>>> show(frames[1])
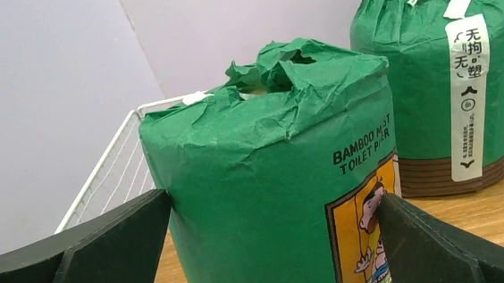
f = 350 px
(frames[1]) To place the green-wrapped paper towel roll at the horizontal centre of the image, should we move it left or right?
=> Left
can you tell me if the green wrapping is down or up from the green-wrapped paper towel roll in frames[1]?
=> Down
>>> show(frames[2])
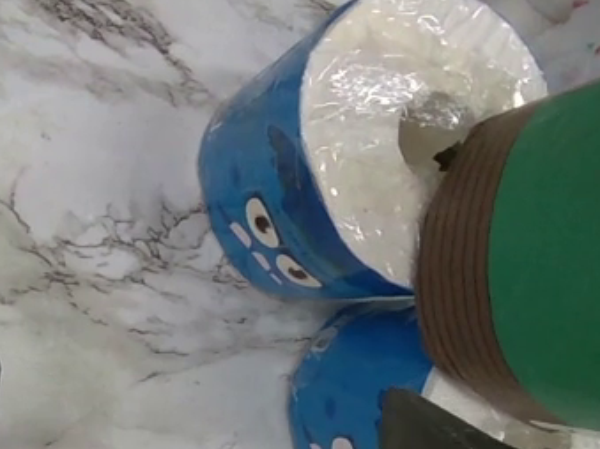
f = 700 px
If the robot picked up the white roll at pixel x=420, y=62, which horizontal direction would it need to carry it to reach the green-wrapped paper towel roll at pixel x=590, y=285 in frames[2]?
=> Right
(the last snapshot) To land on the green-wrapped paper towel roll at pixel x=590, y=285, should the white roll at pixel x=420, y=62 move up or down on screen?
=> Down
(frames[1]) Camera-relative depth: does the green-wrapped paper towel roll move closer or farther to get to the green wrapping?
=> Closer
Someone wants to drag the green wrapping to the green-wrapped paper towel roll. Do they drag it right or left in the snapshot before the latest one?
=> Right
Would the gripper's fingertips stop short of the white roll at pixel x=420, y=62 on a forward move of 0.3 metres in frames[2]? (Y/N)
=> N
